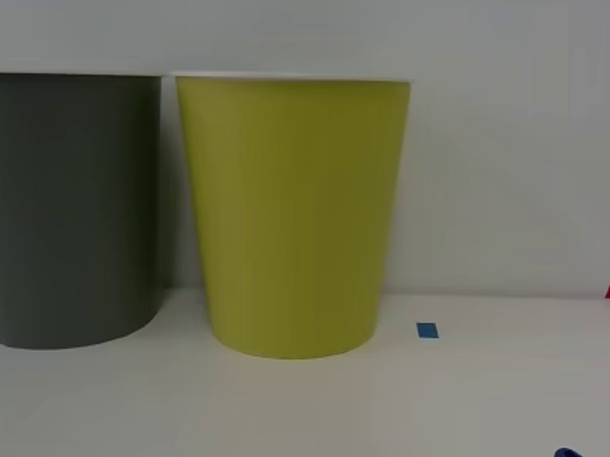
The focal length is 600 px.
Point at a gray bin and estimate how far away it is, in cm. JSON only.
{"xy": [61, 207], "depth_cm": 47.2}
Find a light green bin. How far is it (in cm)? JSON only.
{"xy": [293, 217], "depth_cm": 45.9}
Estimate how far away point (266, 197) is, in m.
0.452
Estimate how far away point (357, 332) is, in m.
0.536
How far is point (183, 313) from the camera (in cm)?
60.8
